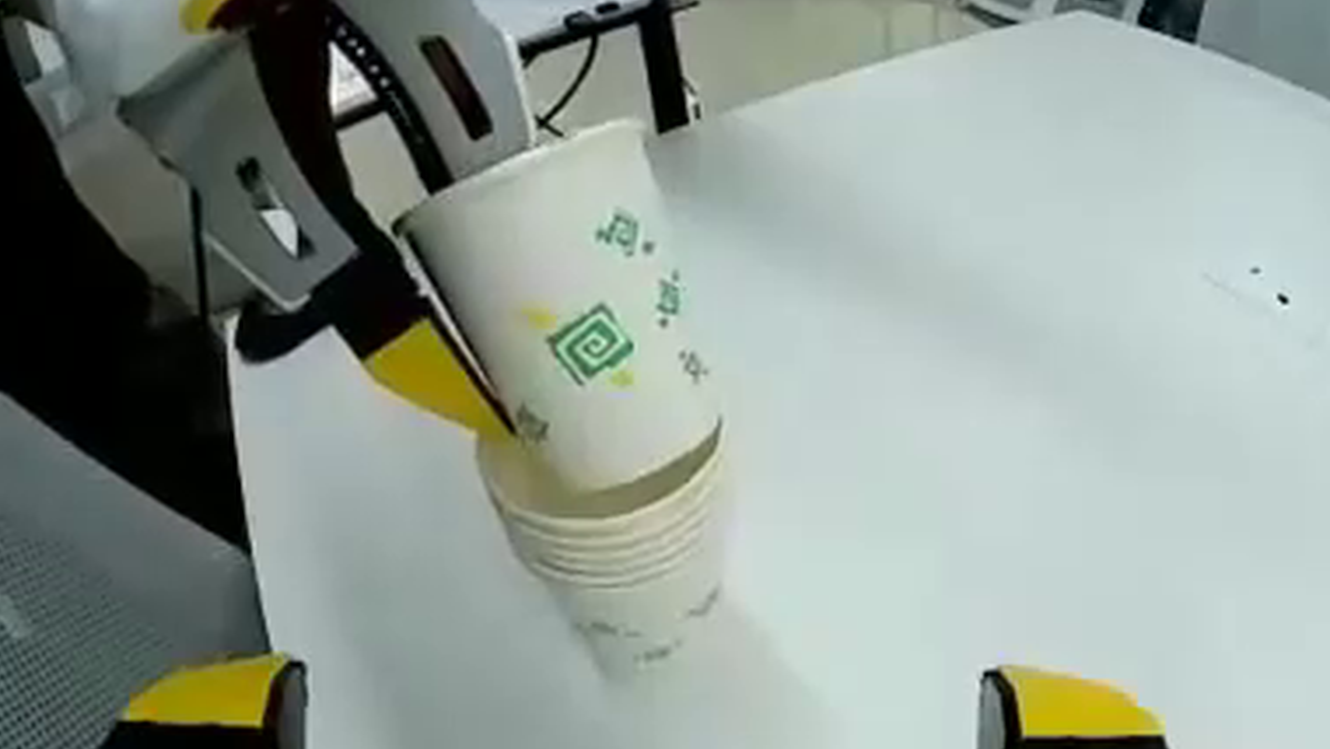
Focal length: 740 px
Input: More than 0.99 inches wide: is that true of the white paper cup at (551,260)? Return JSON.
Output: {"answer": true}
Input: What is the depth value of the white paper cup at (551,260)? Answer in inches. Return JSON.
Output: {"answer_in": 6.5}
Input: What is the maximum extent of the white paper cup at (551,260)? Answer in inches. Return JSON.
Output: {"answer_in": 3.3}
